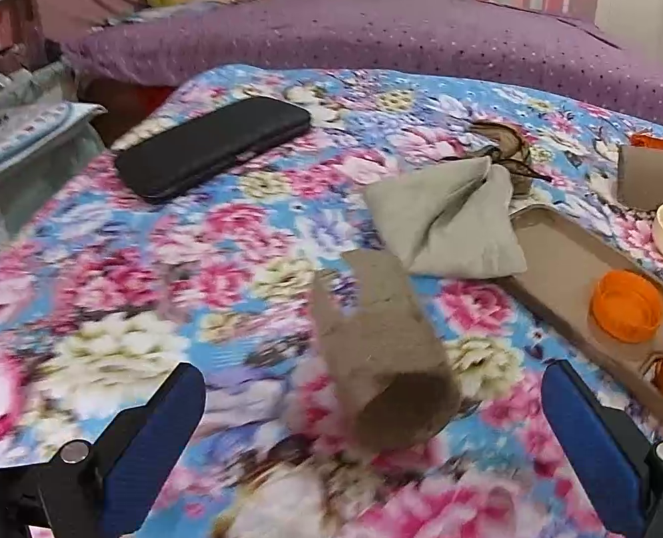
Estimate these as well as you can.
- Need the closer of the floral bedspread at (58, 334) and the grey cloth at (445, 214) to the camera.
= floral bedspread
- Identify whichever of the point at (19, 251) and the brown cardboard tube at (385, 361) lies farther from the camera.
= point at (19, 251)
- For the point at (314, 367) and the cardboard tray at (565, 254), whose distance to the camera is larger?
= cardboard tray at (565, 254)
- please estimate depth for the point at (501, 245)
Measure in centimeters. Roughly is fine. Digits only.
= 19
- Judging from the image, how far is the grey cloth at (445, 214) from the floral bedspread at (58, 334)? Measure in centimeters. Roughly is fine. Digits only.
= 20
- Is the point at (190, 489) or is the point at (275, 382) the farther one from the camera?
= point at (275, 382)
- Quick one: depth of the point at (145, 85)? Measure in centimeters. Roughly is fine. Digits only.
= 107
